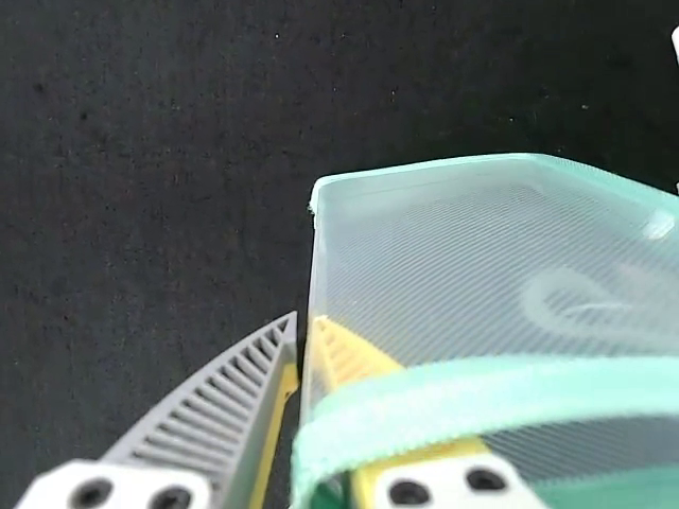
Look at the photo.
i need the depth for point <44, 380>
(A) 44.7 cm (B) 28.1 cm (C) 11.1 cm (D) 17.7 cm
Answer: B
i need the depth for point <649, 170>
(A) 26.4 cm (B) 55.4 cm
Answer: A
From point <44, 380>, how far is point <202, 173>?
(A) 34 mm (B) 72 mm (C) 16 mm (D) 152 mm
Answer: D
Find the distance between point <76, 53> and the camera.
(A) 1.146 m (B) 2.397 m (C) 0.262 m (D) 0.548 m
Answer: C
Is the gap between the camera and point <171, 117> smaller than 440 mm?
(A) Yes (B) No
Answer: A
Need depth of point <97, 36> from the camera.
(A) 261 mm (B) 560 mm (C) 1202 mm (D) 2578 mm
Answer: A
